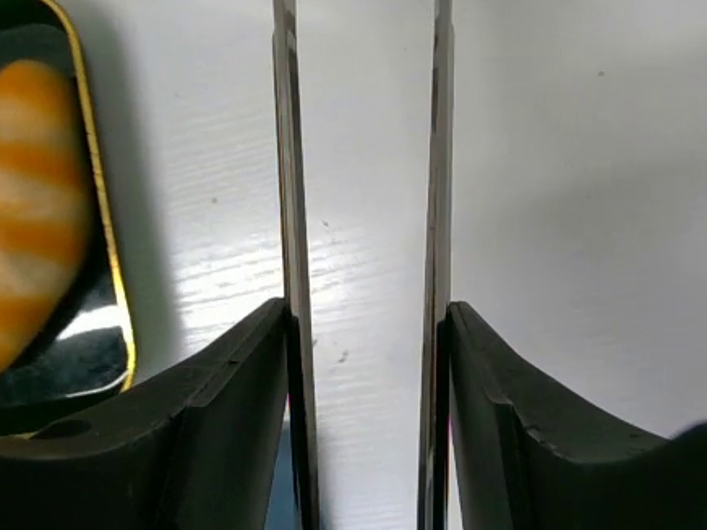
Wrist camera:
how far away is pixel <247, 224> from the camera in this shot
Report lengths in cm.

27.1 cm

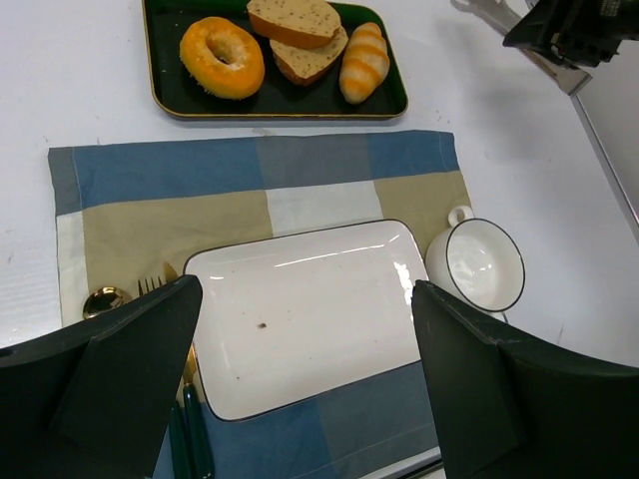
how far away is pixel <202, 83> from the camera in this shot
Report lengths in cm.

42.4 cm

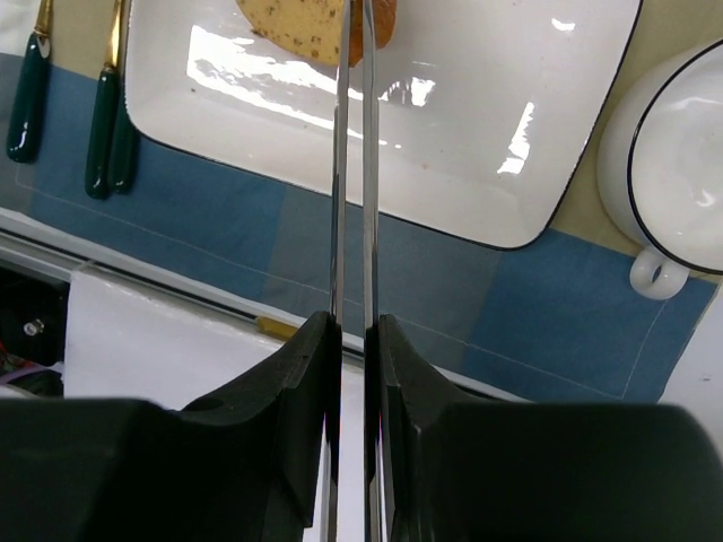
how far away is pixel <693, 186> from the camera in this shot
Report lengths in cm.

23.1 cm

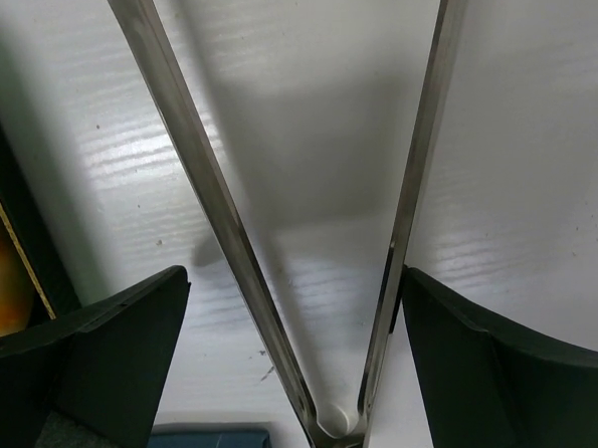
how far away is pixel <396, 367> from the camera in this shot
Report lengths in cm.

16.6 cm

